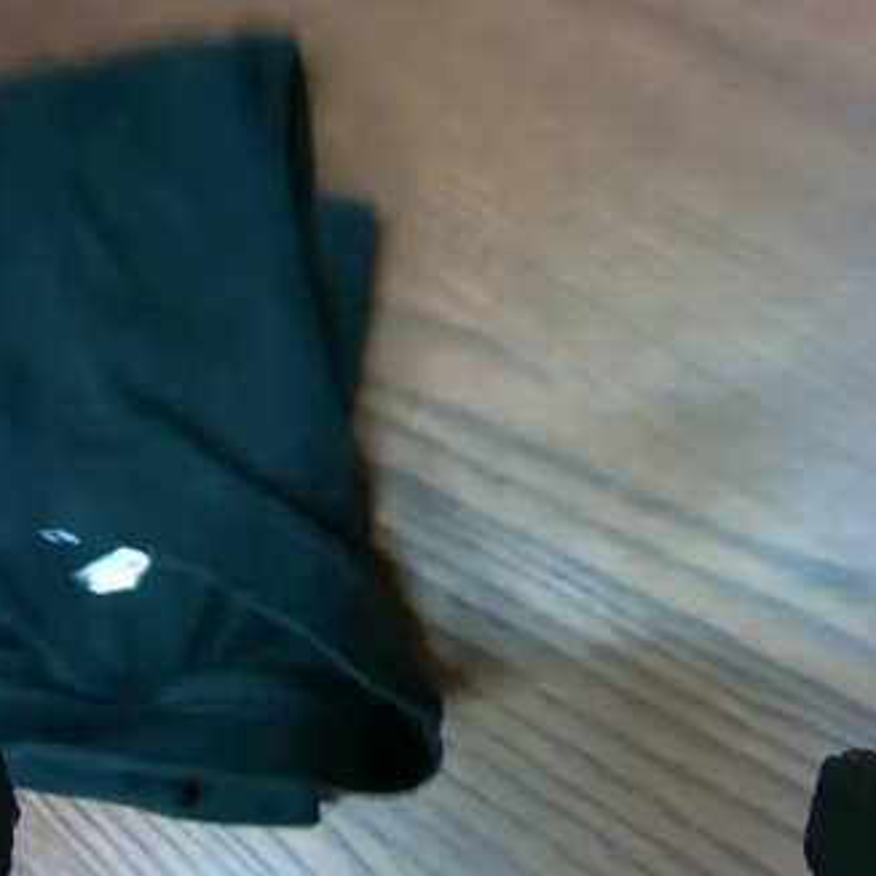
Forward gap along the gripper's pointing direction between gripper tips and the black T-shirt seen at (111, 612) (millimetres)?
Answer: 102 mm
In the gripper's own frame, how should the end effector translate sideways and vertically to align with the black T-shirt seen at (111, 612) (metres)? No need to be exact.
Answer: Left 0.07 m, down 0.04 m
